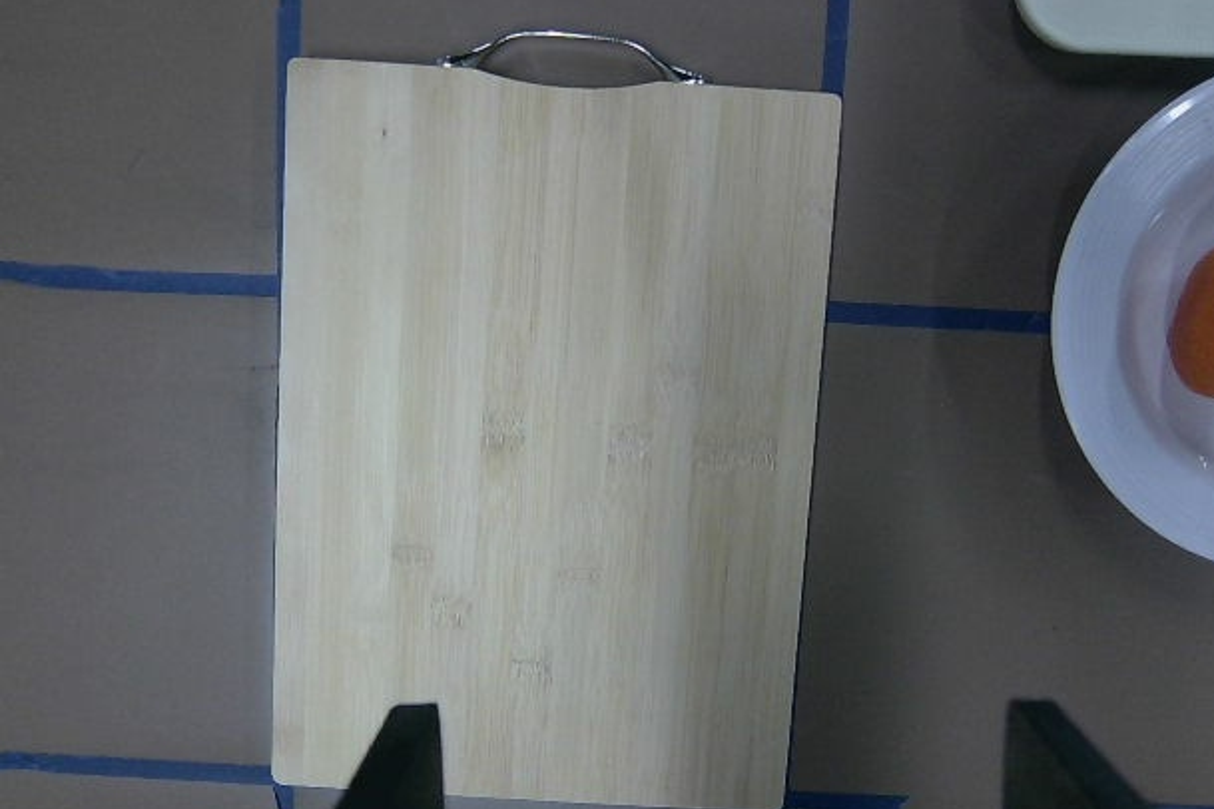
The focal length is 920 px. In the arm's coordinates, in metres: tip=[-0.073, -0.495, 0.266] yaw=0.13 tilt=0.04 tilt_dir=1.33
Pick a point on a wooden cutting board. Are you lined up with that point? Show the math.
Wooden cutting board: at (559, 431)
Going straight down, the gripper lands at: (666, 478)
Offset right in the picture ≈ -0.048 m
Offset up in the picture ≈ 0.022 m
Picture right, in the arm's axes = (cos(yaw), sin(yaw)) = (cos(0.13), sin(0.13)) = (0.992, 0.130)
Picture up, in the arm's axes = (-sin(yaw), cos(yaw)) = (-0.130, 0.992)
Move = offset right · picture right + offset up · picture up = -0.048 · (0.992, 0.130) + 0.022 · (-0.130, 0.992) = (-0.050, 0.016) m
New position = tip + move = (-0.073, -0.495) + (-0.050, 0.016) = (-0.123, -0.479) m
Distance to move = √((-0.050)² + 0.016²) = 0.052 m
Lined up (within 0.02 m)? 0.052 ≥ 0.02, so no
